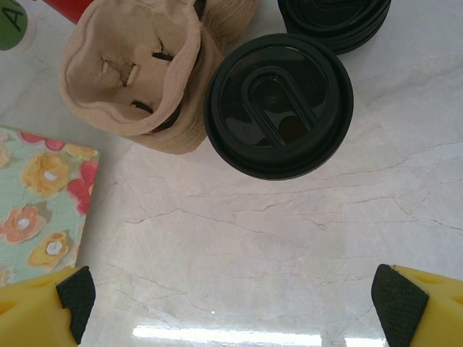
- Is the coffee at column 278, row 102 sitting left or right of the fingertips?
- right
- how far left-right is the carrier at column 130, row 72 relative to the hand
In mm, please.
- 88 millimeters left
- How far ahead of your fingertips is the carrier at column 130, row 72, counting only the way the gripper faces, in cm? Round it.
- 19 centimeters
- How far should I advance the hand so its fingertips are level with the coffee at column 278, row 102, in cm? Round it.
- 9 centimeters
